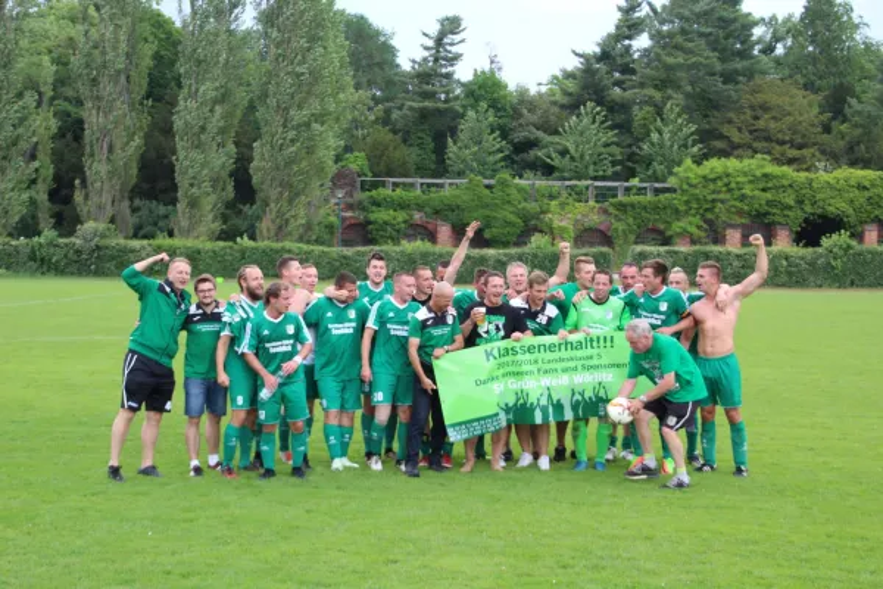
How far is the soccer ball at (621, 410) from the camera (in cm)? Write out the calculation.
Opposite edges: (619, 397), (619, 424)
Physical size ≈ 25.5 cm
Apparent size = 424 − 397 = 27 px
Focal length ≈ 1000 px
Depth = focal length × physical size / apparent size = 1000 × 25.5 / 27 = 944.4 cm
